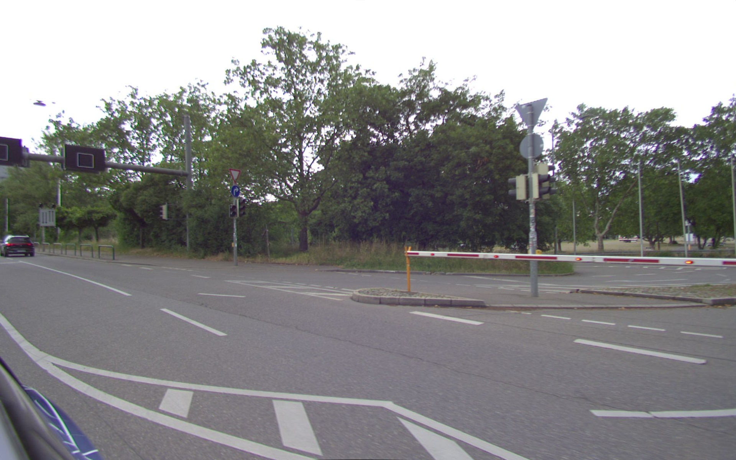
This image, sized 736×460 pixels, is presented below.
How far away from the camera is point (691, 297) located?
8.65 metres

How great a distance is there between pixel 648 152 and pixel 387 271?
30.9 m

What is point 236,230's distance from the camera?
21.7 meters

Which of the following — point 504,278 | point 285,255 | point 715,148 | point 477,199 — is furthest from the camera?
point 715,148

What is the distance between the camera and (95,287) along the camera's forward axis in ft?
38.9

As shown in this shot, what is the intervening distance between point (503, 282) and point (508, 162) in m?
5.96

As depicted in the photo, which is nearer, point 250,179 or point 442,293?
point 442,293

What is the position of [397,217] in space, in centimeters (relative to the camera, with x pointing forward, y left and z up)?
(2053, -190, 60)

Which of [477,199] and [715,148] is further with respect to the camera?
[715,148]

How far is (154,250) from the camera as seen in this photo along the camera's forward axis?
29610 mm

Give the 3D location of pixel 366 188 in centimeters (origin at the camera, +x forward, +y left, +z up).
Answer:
(1978, -21, 201)

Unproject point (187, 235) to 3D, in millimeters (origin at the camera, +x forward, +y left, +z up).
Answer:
(24969, 11412, -462)

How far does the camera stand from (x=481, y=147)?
56.8ft

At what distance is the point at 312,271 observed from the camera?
1660 cm

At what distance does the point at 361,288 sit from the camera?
448 inches

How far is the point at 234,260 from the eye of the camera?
21.0 meters

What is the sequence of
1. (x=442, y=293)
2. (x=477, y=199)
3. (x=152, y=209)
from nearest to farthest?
(x=442, y=293), (x=477, y=199), (x=152, y=209)

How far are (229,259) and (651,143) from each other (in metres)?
36.9

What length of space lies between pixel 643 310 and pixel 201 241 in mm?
21604

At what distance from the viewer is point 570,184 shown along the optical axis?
36.7 meters

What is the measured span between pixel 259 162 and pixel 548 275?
1493 centimetres

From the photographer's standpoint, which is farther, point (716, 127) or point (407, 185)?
point (716, 127)

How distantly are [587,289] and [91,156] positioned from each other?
2409 cm
